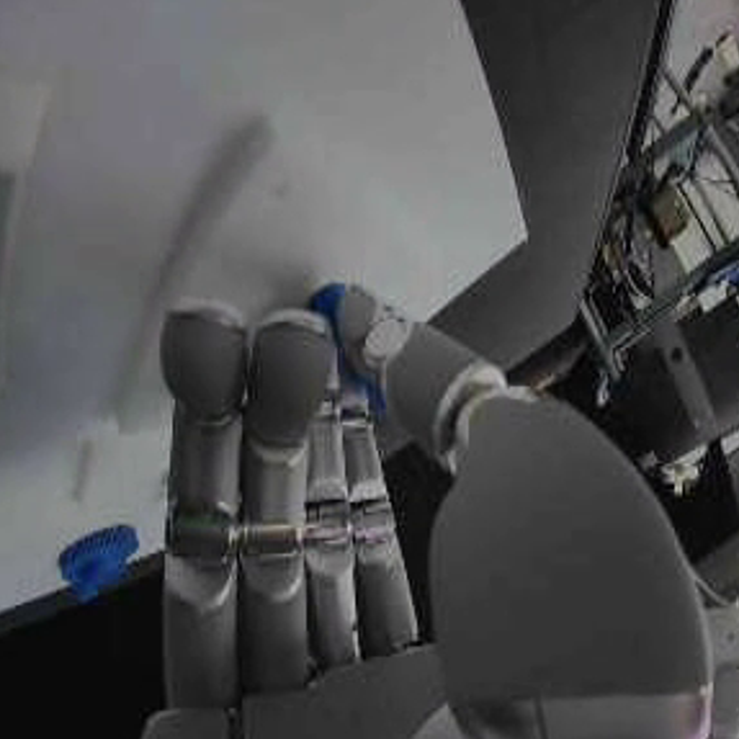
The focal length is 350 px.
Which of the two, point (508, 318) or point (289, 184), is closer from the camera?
point (289, 184)

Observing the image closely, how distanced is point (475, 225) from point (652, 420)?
1.11 metres

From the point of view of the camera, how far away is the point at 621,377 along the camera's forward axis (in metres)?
0.95

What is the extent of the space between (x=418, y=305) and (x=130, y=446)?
0.16 meters

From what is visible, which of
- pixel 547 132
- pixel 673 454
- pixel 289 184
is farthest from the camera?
pixel 673 454

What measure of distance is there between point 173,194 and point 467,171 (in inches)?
3.90

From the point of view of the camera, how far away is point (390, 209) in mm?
122

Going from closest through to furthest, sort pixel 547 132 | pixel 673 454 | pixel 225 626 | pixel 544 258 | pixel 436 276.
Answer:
pixel 225 626 → pixel 547 132 → pixel 436 276 → pixel 544 258 → pixel 673 454

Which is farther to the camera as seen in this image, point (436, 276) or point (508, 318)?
point (508, 318)

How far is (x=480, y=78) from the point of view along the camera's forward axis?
90 millimetres

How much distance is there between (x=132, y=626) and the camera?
53.1 cm

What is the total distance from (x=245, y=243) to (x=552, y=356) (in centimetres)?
130.0

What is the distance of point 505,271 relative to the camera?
226 millimetres

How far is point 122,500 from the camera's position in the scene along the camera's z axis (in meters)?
0.18

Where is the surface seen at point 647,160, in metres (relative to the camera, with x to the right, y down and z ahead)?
(0.737, -0.509, 0.720)

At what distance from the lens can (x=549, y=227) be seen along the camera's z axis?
199 millimetres

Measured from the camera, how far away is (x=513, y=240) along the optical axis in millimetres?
189

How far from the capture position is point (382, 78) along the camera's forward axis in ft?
0.26

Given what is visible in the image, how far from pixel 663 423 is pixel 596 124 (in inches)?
42.87

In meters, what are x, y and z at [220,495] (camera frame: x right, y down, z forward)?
(-0.036, 0.022, 0.076)

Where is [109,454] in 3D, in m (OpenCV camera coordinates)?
(-0.123, 0.026, 0.137)

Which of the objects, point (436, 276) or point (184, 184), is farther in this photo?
point (436, 276)

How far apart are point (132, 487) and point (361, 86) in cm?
19.8
